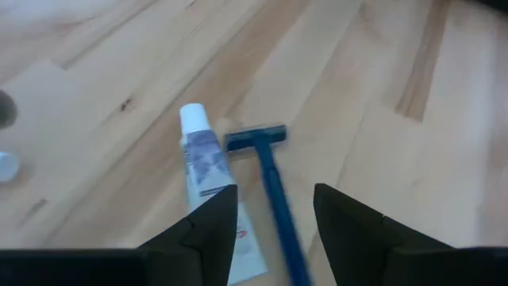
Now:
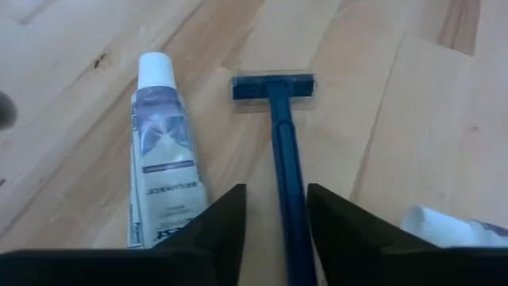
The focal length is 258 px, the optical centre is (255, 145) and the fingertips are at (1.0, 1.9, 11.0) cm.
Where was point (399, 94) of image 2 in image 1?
[362, 151]
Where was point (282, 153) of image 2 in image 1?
[272, 192]
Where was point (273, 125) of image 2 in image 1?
[262, 168]
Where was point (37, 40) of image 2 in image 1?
[75, 83]
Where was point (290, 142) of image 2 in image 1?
[277, 184]
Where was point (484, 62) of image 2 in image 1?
[430, 128]
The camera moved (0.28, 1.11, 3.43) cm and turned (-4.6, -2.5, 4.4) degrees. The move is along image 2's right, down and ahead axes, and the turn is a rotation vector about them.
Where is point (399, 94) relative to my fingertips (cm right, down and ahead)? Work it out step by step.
In image 1: (362, 151)
Lens distortion: small
Corrected for the turn = (362, 151) rotated by (4.6, 2.5, -4.4) degrees = (375, 121)
Disparity in y = 121 - 94 = 27 px
Pixels from centre = 121 - 145 = -24 px
Depth = (focal length * move down - pixels from centre * move ahead) / disparity = (258 * 1.11 - (-24) * 3.43) / 27 = (286.38 - (-82.32)) / 27 = 368.7 / 27 = 13.7 cm
Right of the camera = (x - centre x) * depth / focal length = (399 - 255) * 13.7 / 258 = 7.6 cm
Down from the camera = (y - centre y) * depth / focal length = (94 - 145) * 13.7 / 258 = -2.7 cm
Offset = (right, down, depth) - fingertips = (7.6, -2.7, 13.7) - (1.0, 1.9, 11.0) = (6.6, -4.6, 2.7) cm
Between the fingers? no
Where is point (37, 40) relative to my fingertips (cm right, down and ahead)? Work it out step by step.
In image 1: (75, 83)
Lens distortion: small
Corrected for the turn = (75, 83) rotated by (4.6, 2.5, -4.4) degrees = (83, 76)
Disparity in x = 83 - 37 = 46 px
Pixels from centre = 83 - 255 = -172 px
Depth = (focal length * move right - pixels from centre * move ahead) / disparity = (258 * 0.28 - (-172) * 3.43) / 46 = (72.24 - (-589.96)) / 46 = 662.2 / 46 = 14.4 cm
Right of the camera: about -12.3 cm
Down from the camera: about -6.0 cm
Offset = (right, down, depth) - fingertips = (-12.3, -6.0, 14.4) - (1.0, 1.9, 11.0) = (-13.3, -7.9, 3.4) cm
Between the fingers? no
